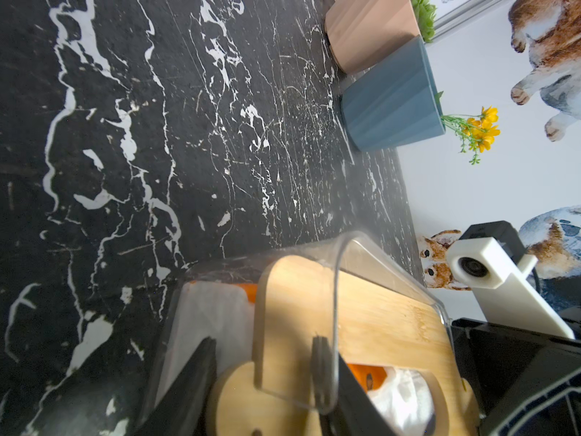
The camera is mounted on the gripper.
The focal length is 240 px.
Q1. what depth is the surface at (545, 133) at
I need it in millimeters. Number only.
A1. 576

Q2. Would you say the surface at (251, 239) is behind the surface at (419, 252), depth-wise, from the camera's view? (Y/N)
A2. N

Q3. How far does the surface at (113, 328) lie from the point of view of this shot, in millimeters? Number only.
A3. 111

Q4. Is the surface at (271, 388) at less than 100 millimeters from the camera? (Y/N)
A4. Y

Q5. How much is the distance from the surface at (24, 164) to the surface at (271, 388), in millimeters? Number only.
A5. 130

Q6. Judging from the image, how far is the surface at (113, 328) from the surface at (251, 239), in millimeters? Number only.
A6. 105

Q7. Compute the depth of the surface at (24, 164) in camera coordinates. I need it in millimeters. Number only.
A7. 94

